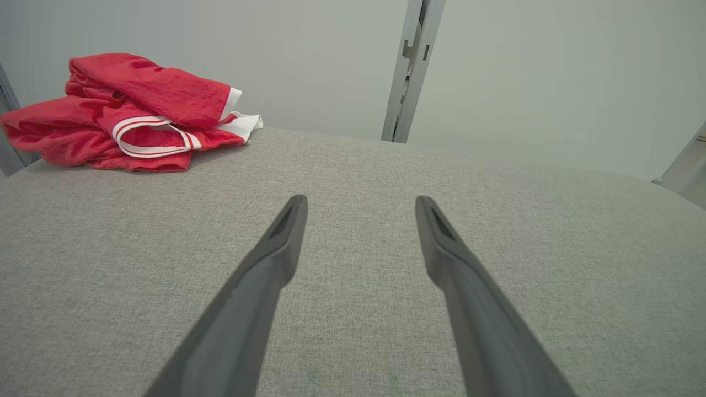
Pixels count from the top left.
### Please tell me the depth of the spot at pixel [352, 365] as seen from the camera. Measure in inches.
Close to 6.5 in.

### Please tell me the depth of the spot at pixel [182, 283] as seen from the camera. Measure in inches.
Close to 7.5 in.

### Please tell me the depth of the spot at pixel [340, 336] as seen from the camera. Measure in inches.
Close to 7.0 in.

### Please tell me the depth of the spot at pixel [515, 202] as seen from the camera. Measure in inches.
Close to 13.0 in.

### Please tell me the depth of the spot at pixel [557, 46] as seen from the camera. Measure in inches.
Close to 25.2 in.

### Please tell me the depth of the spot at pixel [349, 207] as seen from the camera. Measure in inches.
Close to 11.0 in.

